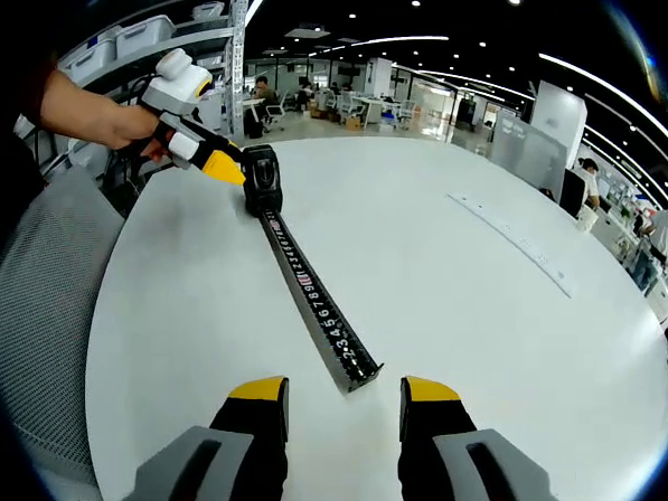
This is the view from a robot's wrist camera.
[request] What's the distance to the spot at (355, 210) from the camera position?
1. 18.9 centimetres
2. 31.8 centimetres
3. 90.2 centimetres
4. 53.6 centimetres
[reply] 2
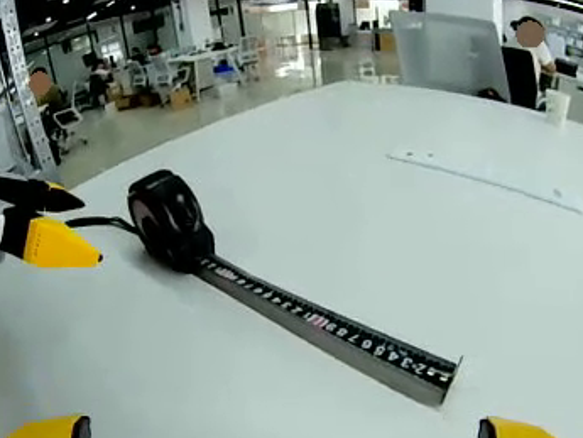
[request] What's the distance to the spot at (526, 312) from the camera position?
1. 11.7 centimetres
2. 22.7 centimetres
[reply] 2
